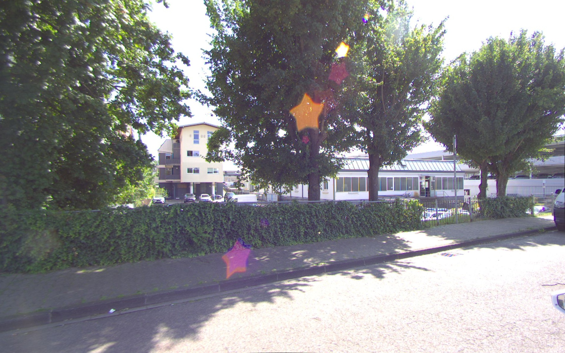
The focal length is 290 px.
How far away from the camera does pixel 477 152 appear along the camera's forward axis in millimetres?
12346

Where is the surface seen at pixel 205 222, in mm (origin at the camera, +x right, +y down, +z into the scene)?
(-1718, 922, 6285)

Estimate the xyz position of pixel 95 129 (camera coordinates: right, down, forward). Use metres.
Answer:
(-3.85, -0.97, 5.91)

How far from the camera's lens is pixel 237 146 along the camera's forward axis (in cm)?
1100

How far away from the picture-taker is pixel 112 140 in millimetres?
7088

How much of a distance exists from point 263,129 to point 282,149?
2848 millimetres

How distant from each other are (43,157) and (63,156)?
0.71 metres

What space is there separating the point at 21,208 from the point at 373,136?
9257mm

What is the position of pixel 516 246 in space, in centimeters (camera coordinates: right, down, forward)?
(563, 159, 704)

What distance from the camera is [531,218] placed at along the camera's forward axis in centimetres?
1185

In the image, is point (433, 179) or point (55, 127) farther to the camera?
point (433, 179)

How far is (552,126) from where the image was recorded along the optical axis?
12.6 metres

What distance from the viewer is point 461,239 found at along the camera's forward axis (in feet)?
25.4

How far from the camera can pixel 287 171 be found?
10695 mm

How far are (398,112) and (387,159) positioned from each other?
1.64 m

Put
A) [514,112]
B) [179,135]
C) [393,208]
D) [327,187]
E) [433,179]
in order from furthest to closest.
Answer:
[179,135]
[433,179]
[327,187]
[514,112]
[393,208]

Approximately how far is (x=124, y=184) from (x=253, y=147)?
458 cm

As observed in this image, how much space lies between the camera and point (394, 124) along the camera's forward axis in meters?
9.69

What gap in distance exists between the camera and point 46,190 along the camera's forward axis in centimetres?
610

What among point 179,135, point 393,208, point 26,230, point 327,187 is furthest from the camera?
point 179,135

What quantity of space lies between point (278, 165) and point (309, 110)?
1943mm

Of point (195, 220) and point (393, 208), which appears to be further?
point (393, 208)

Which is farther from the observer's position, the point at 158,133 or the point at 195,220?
the point at 158,133
